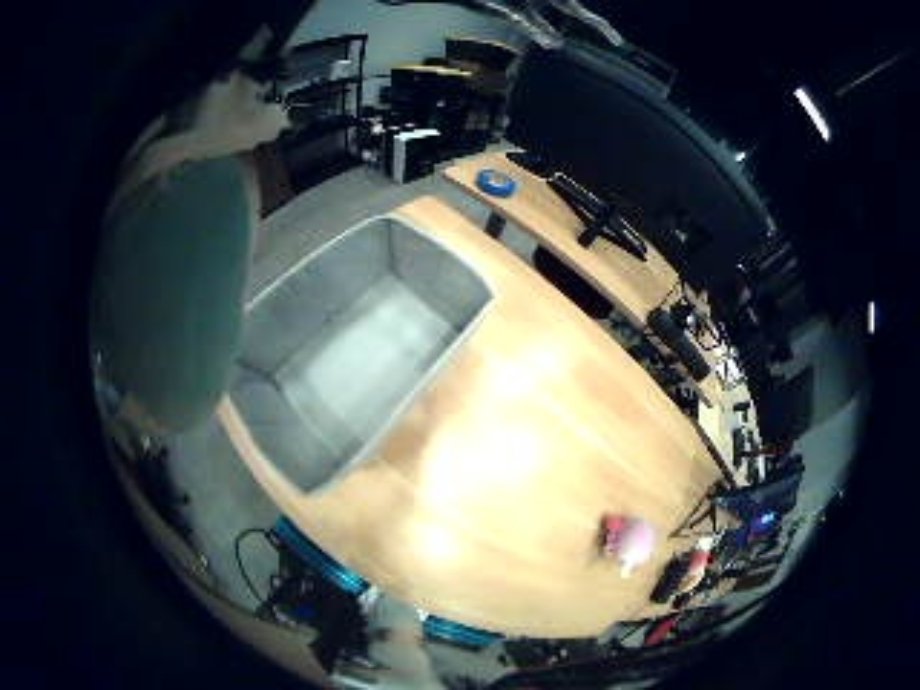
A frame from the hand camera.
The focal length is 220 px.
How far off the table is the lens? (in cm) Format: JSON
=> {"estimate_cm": 39.5}
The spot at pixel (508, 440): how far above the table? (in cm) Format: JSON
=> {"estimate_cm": 0.0}
